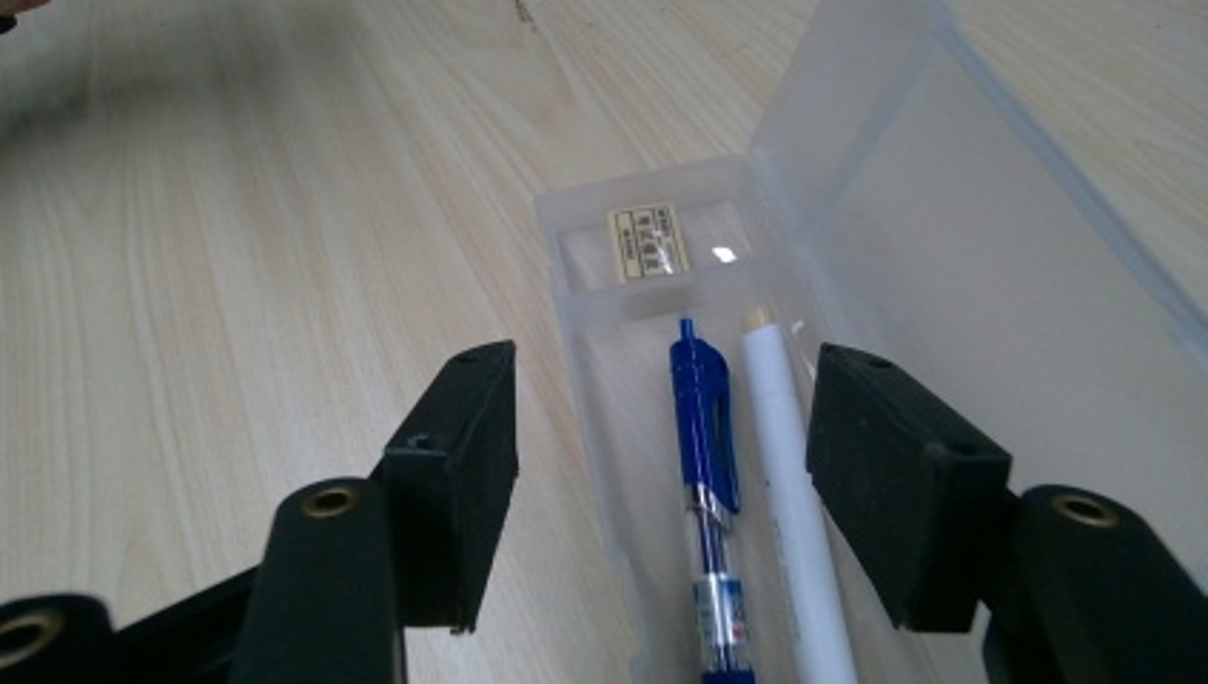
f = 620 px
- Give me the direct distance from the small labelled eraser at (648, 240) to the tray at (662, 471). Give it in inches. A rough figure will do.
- 3 in
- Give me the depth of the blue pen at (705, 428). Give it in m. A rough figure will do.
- 0.17 m
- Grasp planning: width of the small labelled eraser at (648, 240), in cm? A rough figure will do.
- 2 cm
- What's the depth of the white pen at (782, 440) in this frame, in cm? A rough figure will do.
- 16 cm
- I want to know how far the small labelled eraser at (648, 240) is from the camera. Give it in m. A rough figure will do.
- 0.20 m
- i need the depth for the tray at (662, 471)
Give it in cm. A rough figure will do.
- 17 cm
